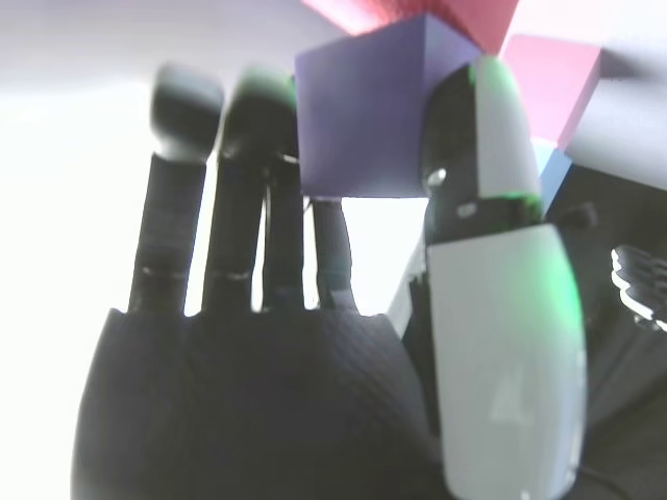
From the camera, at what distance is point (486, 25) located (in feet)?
0.435
